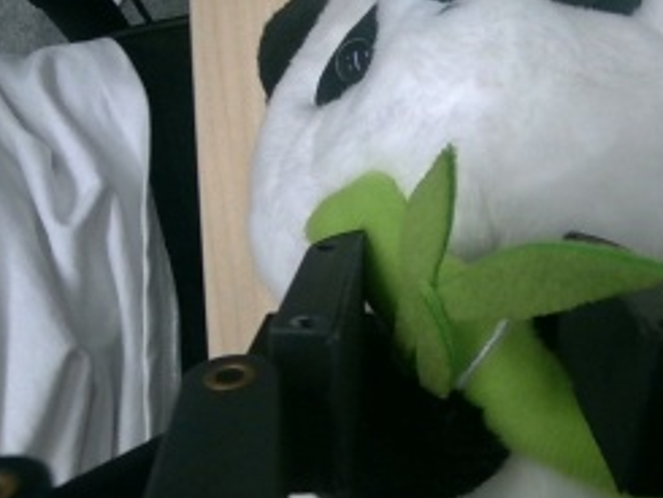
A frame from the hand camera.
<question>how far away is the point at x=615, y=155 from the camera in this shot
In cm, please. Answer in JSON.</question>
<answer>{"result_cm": 9.2}</answer>
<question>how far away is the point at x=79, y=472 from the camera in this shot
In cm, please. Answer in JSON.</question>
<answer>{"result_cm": 28.0}</answer>
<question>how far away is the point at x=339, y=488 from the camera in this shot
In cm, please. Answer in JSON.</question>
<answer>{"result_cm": 7.9}</answer>
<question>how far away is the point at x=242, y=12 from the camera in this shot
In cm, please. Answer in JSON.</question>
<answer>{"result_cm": 24.2}</answer>
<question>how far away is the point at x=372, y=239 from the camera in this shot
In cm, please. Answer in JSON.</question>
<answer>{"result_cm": 9.2}</answer>
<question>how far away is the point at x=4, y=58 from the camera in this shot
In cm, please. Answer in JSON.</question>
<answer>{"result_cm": 35.5}</answer>
